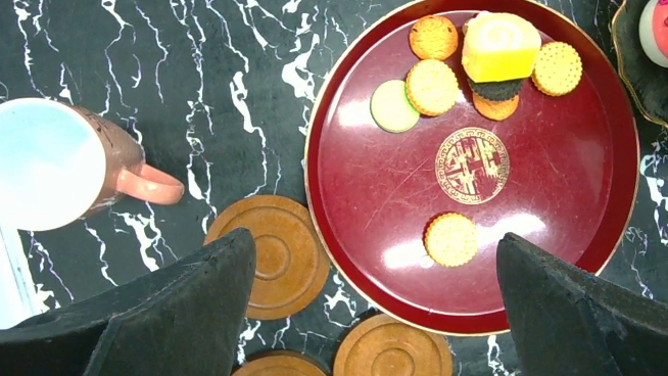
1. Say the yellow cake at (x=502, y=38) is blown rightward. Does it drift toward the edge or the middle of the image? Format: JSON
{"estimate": "the edge"}
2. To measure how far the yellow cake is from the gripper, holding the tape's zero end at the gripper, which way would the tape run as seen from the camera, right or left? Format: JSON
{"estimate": "right"}
